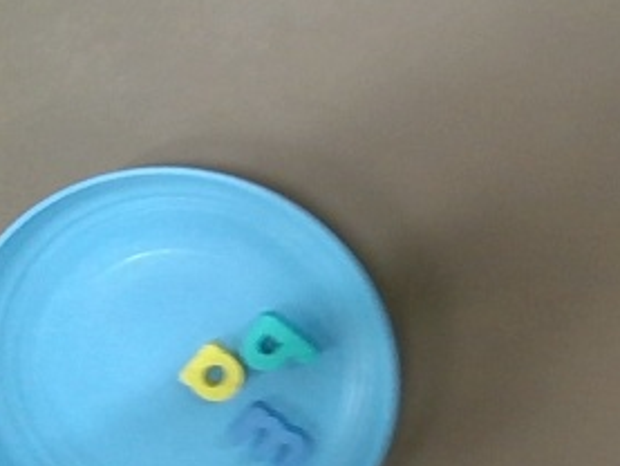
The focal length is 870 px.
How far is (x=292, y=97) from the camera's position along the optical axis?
388 mm

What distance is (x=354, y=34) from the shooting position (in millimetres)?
382

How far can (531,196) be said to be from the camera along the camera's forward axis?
39.4 centimetres

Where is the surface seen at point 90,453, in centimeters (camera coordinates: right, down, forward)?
(-10.4, 10.5, 41.0)

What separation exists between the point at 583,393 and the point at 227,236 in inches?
7.34

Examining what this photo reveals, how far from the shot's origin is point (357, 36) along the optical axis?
38.3 cm

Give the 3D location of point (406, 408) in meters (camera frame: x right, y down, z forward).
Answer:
(0.047, 0.085, 0.413)

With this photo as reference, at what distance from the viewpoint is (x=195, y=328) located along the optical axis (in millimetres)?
399

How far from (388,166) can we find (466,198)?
0.126 feet

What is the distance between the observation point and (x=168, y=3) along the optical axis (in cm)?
38.1

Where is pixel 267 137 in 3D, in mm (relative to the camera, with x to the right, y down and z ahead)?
(-18, -41, 391)

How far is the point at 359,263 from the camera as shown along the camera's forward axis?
40.0 centimetres

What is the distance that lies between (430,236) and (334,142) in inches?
2.41

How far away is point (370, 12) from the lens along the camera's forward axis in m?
0.381

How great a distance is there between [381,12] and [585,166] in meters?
0.114

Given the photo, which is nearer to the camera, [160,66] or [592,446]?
[160,66]

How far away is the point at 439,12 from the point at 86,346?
217 millimetres

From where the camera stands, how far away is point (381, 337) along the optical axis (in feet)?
1.260

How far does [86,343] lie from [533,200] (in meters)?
0.215
